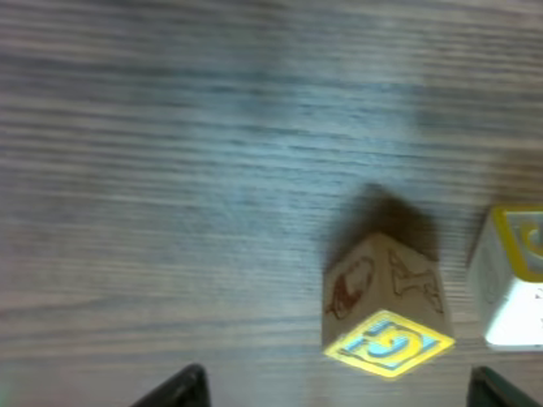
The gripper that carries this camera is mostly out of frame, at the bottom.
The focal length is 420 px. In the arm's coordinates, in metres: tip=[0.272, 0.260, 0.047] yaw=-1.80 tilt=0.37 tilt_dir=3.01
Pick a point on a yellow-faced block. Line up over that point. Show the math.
Yellow-faced block: at (387, 330)
Where the gripper would land: (330, 223)
Error right in the image ≈ 0.015 m
Error up in the image ≈ -0.013 m
Image right, in the arm's axes = (cos(yaw), sin(yaw)) = (cos(-1.80), sin(-1.80)) = (-0.227, -0.974)
Image up, in the arm's axes = (-sin(yaw), cos(yaw)) = (0.974, -0.227)
Move = error right × image right + error up × image up = 0.015 × (-0.227, -0.974) + (-0.013) × (0.974, -0.227) = (-0.016, -0.012) m
Target = tip + move = (0.272, 0.260) + (-0.016, -0.012) = (0.256, 0.248) m
Distance to move = √((-0.016)² + (-0.012)²) = 0.02000 m
Already lined up (within 0.02 m)? 0.02000 ≥ 0.02, so no
